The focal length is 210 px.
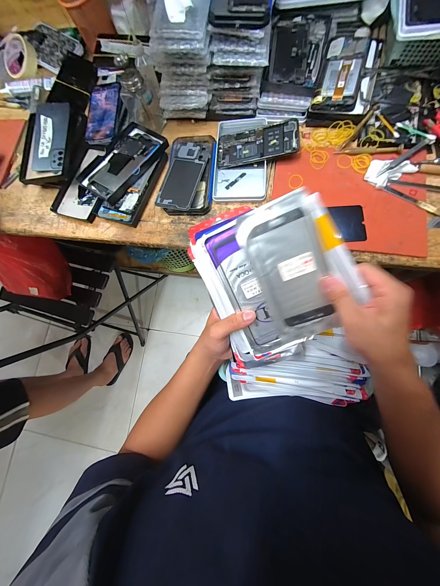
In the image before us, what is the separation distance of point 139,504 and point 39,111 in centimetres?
70.1

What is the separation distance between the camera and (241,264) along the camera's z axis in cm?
29.0

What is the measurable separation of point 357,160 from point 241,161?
0.21m

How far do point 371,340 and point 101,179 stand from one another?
0.52 meters

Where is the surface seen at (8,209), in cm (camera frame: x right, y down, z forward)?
(-45.9, -18.2, 46.0)

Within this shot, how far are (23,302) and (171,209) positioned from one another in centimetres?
68.7

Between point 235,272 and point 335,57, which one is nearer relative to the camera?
point 235,272

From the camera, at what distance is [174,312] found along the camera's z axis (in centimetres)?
113.5

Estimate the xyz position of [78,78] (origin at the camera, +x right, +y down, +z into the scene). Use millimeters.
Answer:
(-329, -500, 494)

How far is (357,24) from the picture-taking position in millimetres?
412

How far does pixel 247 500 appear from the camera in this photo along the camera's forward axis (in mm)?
210

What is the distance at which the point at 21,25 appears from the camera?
518 millimetres

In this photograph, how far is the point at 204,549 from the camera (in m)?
0.17

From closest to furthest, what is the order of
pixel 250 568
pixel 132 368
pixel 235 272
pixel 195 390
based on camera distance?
pixel 250 568 < pixel 235 272 < pixel 195 390 < pixel 132 368

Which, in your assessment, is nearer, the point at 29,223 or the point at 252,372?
the point at 252,372

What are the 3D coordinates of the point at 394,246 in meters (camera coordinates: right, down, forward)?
(0.285, -0.076, 0.346)

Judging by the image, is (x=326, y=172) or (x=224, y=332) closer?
(x=224, y=332)

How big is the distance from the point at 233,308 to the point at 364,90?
1.488 ft

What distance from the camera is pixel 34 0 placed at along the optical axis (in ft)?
1.60

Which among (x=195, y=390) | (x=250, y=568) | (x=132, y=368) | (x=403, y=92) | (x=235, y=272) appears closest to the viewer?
(x=250, y=568)

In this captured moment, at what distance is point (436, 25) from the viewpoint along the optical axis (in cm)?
31.7

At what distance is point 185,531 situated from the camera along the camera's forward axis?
0.583 feet

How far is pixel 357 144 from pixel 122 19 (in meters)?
0.56
